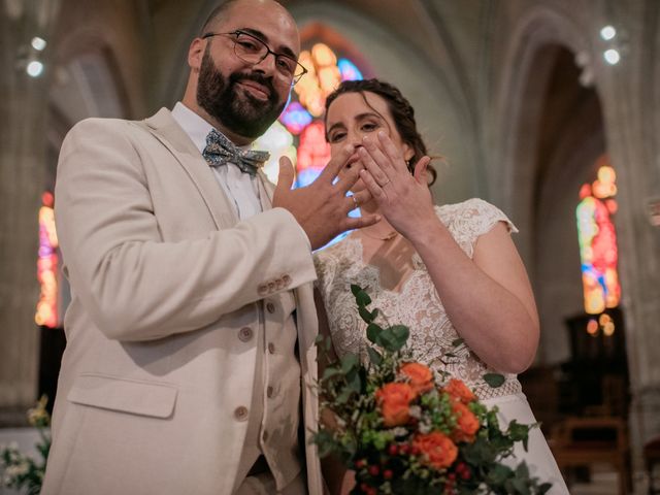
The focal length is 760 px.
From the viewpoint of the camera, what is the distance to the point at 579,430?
949cm

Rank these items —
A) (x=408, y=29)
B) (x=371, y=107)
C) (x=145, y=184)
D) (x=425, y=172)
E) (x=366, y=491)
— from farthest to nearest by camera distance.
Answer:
(x=408, y=29) → (x=371, y=107) → (x=425, y=172) → (x=145, y=184) → (x=366, y=491)

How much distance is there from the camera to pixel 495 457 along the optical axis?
4.80ft

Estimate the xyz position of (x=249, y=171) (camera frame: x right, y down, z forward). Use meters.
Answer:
(-0.21, -0.20, 2.00)

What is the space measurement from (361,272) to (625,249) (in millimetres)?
8880

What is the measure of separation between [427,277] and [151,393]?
112 cm

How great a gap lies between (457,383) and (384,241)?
115cm

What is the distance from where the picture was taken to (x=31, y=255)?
988 cm

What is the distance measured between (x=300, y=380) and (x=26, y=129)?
9.23 m

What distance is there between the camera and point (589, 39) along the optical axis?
11.5 meters

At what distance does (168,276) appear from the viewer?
1469mm

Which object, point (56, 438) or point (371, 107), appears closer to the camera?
point (56, 438)

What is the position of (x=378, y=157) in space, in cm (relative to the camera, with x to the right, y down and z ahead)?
(13, -24, 198)

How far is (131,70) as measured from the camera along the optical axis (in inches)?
609

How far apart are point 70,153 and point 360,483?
0.95m

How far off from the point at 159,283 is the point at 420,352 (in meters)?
1.09

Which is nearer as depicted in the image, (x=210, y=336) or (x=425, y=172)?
(x=210, y=336)

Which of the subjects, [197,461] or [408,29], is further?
[408,29]

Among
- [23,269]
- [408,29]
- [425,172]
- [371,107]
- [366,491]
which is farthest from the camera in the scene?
[408,29]

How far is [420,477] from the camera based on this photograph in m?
1.40

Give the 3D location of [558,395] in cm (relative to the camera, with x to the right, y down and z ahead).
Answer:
(455, 295, 1509)

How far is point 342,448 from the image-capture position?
1.42 metres

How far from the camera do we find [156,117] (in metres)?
1.97
